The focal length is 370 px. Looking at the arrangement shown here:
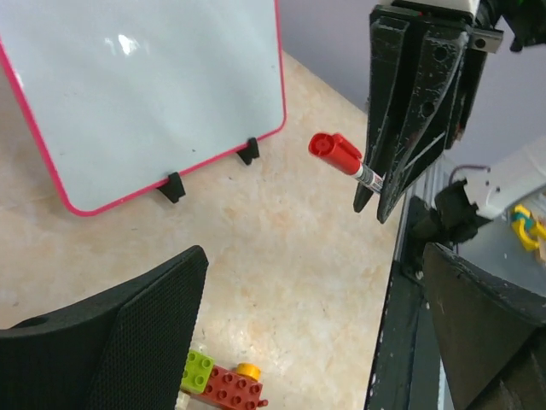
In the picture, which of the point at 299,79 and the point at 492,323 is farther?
the point at 299,79

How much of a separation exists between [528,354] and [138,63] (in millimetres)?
431

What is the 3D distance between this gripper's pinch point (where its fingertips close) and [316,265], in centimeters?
40.5

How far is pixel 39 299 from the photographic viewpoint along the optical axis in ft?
1.242

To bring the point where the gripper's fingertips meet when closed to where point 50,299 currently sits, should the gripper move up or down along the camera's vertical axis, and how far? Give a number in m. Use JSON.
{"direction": "down", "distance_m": 0.072}

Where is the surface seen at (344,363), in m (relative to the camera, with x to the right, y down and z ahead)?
(0.096, 0.212, 0.484)

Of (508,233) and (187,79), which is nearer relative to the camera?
(187,79)

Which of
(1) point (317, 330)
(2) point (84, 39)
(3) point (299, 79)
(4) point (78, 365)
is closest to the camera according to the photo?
(4) point (78, 365)

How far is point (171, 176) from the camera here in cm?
46.2

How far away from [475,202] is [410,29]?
41.4 cm

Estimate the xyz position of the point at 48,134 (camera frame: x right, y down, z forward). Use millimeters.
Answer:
(-207, -65, 365)

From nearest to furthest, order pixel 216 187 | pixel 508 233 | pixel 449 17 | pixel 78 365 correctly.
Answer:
pixel 78 365, pixel 449 17, pixel 216 187, pixel 508 233

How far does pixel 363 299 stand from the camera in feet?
1.810

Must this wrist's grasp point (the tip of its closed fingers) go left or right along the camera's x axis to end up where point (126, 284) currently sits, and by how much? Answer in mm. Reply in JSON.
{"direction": "left", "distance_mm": 57}

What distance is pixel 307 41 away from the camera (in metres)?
0.821

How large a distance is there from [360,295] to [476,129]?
534mm

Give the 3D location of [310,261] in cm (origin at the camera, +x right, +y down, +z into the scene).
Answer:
(5.6, 8.4, 54.2)

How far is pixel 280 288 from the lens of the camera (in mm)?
498

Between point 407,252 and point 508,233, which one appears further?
point 508,233

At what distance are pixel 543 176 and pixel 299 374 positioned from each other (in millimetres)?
415

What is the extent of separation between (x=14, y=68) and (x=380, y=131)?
30.9 cm

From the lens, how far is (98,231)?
0.433 m

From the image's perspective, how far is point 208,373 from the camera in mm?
363

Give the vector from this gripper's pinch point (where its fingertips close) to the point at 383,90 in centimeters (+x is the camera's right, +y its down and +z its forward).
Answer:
(5.3, -9.2, 8.1)

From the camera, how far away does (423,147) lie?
24.3 centimetres

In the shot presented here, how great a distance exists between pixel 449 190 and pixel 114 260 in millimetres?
495

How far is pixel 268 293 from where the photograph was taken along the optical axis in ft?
1.596
